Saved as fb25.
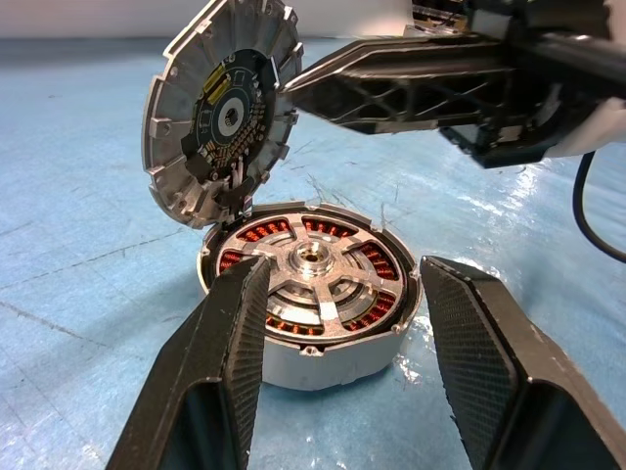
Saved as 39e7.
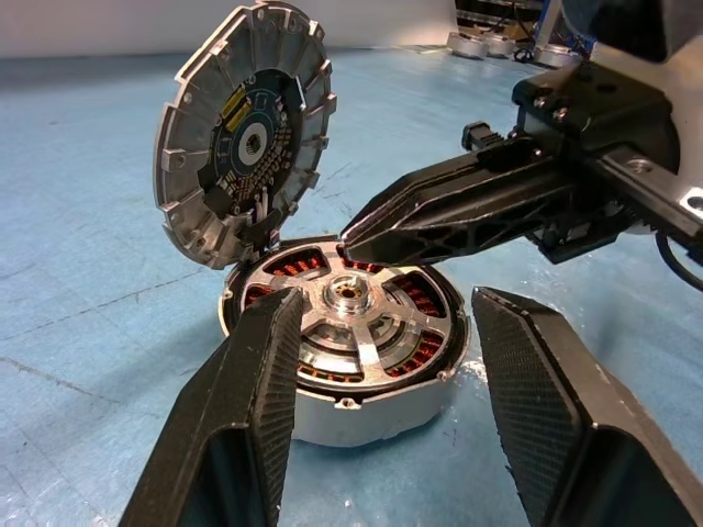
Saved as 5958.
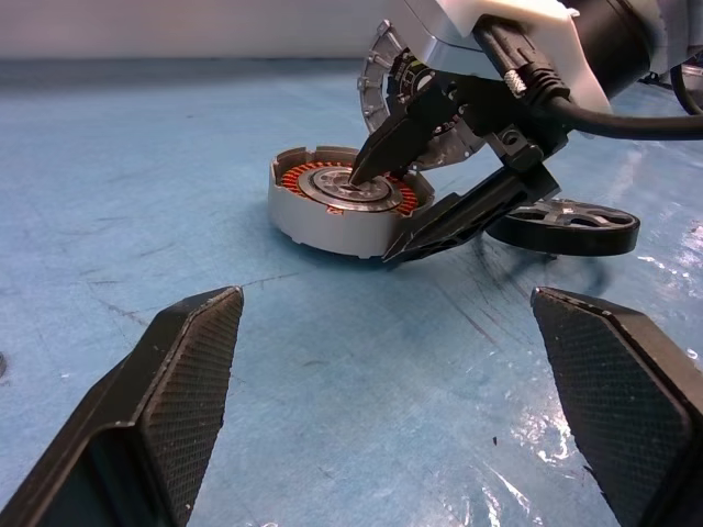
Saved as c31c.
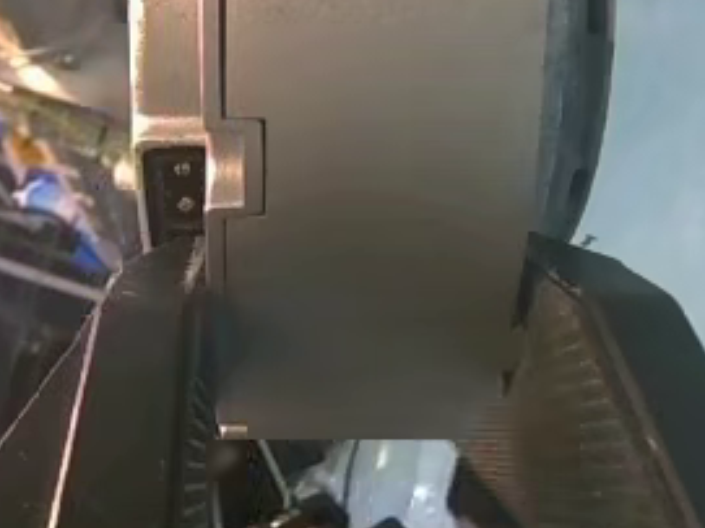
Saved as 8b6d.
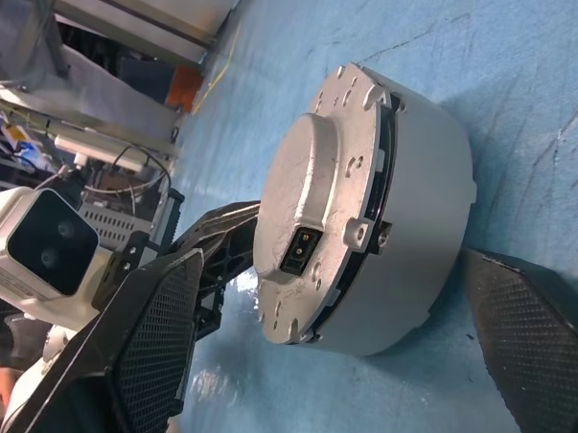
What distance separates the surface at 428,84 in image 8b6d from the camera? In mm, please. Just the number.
150
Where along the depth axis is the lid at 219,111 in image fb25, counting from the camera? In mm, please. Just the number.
145
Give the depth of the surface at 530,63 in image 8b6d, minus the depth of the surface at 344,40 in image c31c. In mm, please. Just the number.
30
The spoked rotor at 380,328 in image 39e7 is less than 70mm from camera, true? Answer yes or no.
no
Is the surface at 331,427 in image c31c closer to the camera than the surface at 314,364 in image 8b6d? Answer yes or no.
yes
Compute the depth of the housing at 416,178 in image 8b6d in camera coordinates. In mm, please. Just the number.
90
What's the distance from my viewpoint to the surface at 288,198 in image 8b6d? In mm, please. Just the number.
107
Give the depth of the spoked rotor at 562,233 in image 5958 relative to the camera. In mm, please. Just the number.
229
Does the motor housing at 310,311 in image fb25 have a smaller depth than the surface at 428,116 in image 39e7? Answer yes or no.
yes
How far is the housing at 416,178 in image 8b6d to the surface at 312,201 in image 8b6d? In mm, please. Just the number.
25
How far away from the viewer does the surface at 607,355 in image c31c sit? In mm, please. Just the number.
77
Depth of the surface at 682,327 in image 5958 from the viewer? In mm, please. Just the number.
225
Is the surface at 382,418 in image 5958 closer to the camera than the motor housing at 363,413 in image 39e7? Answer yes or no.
no
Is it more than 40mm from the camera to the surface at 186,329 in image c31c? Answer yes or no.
yes
